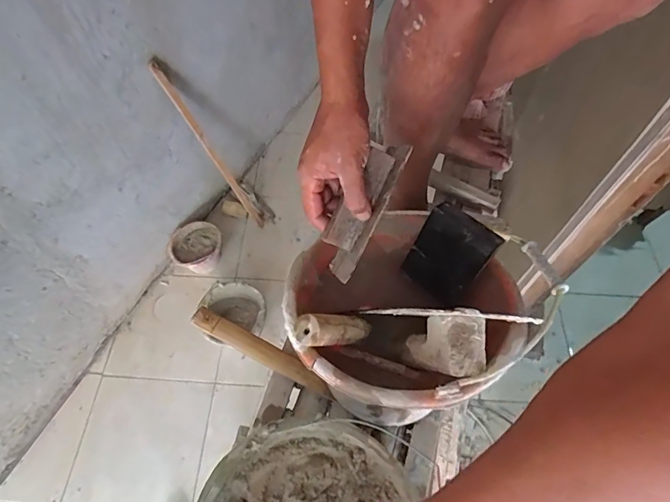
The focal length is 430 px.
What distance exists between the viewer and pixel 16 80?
1099 millimetres

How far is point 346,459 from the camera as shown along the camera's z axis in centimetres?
50.1

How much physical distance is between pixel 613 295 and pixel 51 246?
2239 millimetres

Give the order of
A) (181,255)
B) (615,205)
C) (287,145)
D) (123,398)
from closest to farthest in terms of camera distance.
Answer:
1. (615,205)
2. (123,398)
3. (181,255)
4. (287,145)

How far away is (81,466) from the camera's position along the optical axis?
1.56 m

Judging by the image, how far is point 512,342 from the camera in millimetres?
479

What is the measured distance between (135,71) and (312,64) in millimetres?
1197

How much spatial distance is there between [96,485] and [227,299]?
0.81 m

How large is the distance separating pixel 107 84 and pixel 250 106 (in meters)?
0.79

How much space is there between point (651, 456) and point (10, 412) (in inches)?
73.24

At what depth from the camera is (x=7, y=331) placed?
1321mm

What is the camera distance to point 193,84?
1.65 meters

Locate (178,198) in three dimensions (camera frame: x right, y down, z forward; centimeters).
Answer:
(-68.8, -22.9, 187.3)

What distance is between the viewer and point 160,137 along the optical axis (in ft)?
5.51

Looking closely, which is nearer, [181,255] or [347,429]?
[347,429]

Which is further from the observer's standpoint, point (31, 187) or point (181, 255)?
point (181, 255)

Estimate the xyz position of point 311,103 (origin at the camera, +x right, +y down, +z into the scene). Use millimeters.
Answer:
(-143, -863, 2530)

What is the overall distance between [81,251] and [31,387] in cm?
52.0

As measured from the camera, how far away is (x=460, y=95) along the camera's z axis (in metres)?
0.51

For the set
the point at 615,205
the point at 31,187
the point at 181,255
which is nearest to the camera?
the point at 615,205

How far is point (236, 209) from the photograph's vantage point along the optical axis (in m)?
2.11

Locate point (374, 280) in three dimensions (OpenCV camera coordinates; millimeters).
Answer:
(57, 44, 635)
